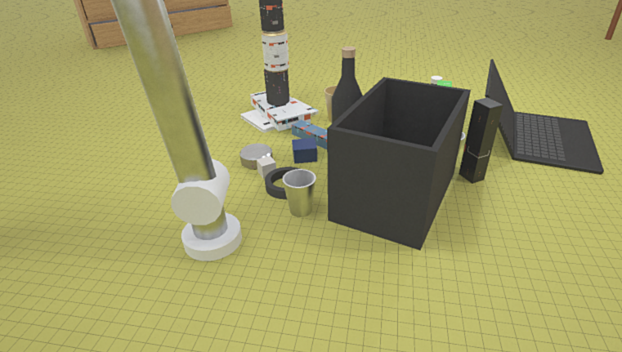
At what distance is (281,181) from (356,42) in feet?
4.216

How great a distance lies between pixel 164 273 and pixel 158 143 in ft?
1.758

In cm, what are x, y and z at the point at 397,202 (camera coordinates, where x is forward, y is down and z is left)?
(72.4, 4.8, -16.0)

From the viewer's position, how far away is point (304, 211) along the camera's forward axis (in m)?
0.841

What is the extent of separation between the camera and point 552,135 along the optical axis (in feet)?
3.600

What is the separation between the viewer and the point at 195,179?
67.4cm

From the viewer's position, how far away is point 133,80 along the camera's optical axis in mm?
1615

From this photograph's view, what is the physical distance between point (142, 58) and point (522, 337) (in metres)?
0.698

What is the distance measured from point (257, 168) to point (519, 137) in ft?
2.390

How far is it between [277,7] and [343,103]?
1.280ft

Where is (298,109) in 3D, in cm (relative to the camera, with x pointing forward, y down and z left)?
(120.5, -20.3, 3.8)

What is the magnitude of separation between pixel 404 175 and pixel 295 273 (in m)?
0.265

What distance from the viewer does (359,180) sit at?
29.26 inches

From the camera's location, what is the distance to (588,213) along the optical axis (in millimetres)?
832

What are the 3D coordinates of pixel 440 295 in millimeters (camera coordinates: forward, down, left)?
(668, 203, -221)

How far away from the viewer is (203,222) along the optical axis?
708 mm

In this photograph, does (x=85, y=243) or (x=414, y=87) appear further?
(x=414, y=87)

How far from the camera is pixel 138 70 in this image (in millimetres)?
579

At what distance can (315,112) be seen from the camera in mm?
1281
